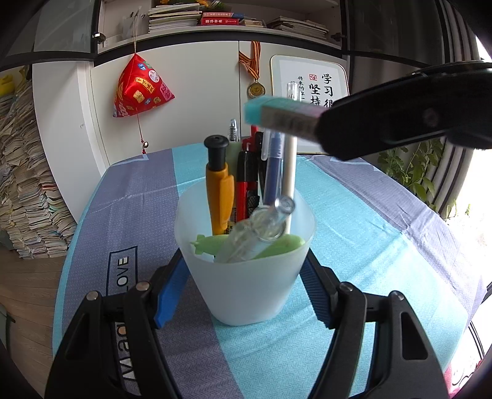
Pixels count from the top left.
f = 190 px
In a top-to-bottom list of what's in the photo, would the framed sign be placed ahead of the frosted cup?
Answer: yes
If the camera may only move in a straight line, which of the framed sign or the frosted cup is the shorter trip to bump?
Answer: the frosted cup
